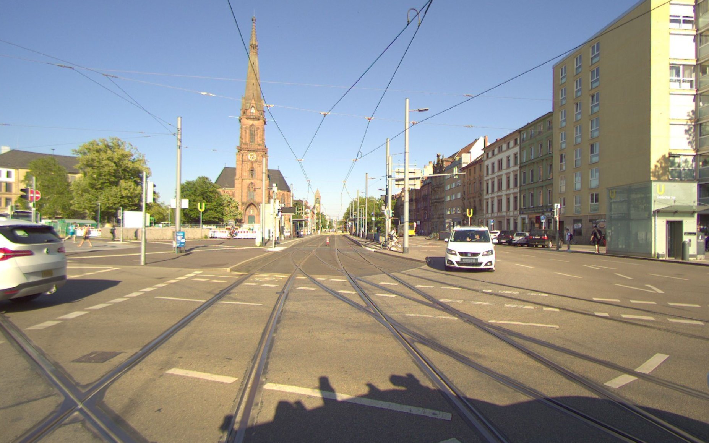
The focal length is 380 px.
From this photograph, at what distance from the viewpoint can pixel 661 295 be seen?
27.6 ft

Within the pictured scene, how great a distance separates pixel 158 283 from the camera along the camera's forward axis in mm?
10188

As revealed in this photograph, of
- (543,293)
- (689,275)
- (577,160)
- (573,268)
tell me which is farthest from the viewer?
(577,160)

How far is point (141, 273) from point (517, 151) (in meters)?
58.5

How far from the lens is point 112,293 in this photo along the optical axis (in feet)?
28.7

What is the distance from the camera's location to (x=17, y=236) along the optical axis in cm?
640

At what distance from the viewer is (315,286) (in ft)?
32.4

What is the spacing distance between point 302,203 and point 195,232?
26478mm

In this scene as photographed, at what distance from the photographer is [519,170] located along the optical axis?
2315 inches

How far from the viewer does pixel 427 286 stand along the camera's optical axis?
384 inches

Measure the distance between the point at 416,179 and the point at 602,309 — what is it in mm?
23444

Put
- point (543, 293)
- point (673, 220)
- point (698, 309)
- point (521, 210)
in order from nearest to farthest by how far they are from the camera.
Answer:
point (698, 309)
point (543, 293)
point (673, 220)
point (521, 210)

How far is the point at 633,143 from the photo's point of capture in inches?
1416

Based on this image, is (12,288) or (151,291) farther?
(151,291)

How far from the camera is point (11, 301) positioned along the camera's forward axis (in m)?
6.16

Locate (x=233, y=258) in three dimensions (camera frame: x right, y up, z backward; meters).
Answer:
(-5.42, -1.61, -16.97)

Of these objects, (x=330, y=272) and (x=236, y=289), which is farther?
(x=330, y=272)

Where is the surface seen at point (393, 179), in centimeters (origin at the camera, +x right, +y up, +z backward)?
(313, 321, -3003)

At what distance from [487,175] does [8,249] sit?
236 ft

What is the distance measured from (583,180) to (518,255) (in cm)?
3040

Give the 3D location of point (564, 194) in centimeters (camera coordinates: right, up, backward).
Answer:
(2639, 320, -4684)

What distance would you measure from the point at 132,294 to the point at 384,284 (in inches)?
239
